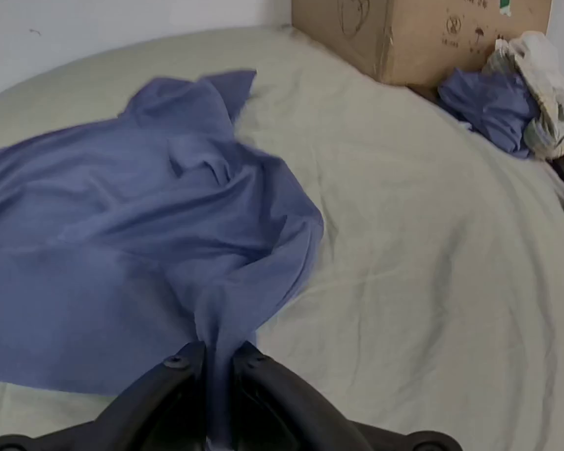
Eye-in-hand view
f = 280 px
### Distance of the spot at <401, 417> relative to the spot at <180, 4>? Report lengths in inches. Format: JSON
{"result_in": 43.0}

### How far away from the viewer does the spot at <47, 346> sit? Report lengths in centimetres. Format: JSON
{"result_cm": 13.2}

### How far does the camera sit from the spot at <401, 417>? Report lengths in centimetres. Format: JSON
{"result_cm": 13.8}

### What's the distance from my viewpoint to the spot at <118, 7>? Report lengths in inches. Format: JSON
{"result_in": 24.6}

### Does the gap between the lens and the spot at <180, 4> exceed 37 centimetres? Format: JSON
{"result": true}

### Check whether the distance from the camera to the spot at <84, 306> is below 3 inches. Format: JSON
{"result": false}

